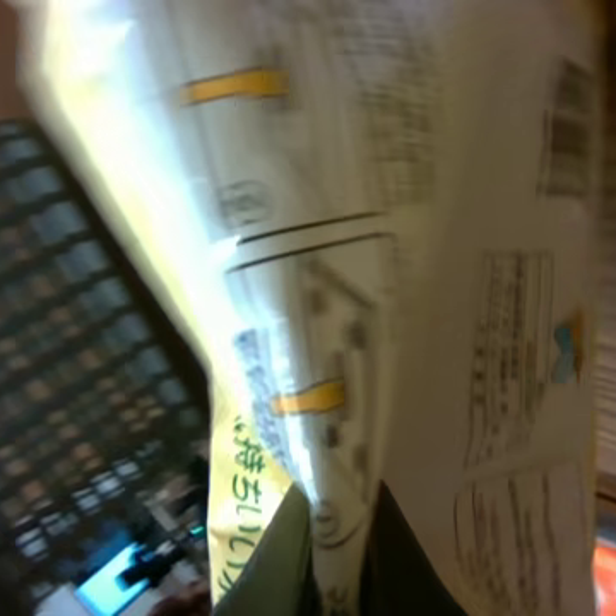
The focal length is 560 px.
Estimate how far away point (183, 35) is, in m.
0.081
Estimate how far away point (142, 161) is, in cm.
8.4
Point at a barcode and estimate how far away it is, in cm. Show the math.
Location: (567, 159)
Edge pixels: (565, 196), (573, 63)
Size in pixels = √((573 − 565)² + (196 − 63)²) = 133 px
Real size ≈ 3.1 cm
Distance from the camera = focal length × real size ÷ size in pixels = 560 × 3.1 ÷ 133 = 13.1 cm
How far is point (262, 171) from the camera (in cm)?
8.1
